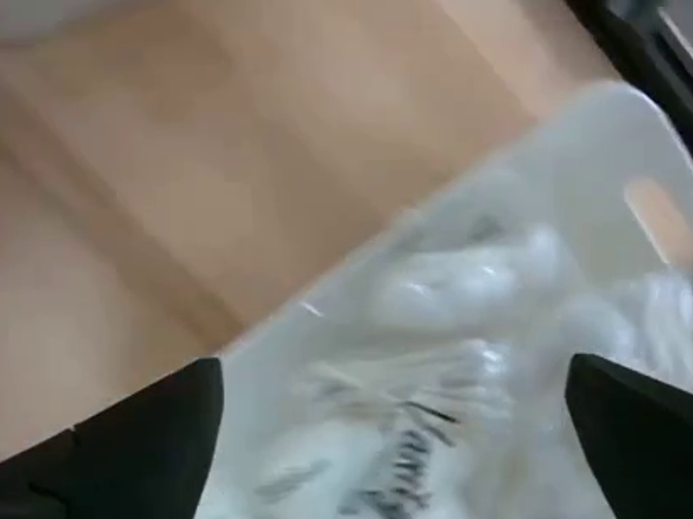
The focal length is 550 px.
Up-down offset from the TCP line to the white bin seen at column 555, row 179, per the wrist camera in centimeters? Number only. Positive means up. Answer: +2.1
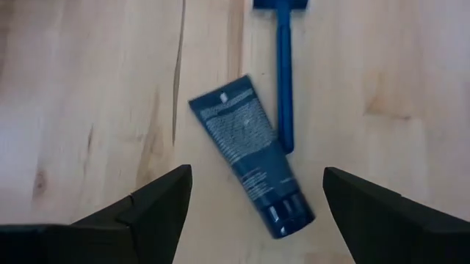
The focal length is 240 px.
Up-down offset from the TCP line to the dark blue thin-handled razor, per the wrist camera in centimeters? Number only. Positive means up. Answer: +1.1
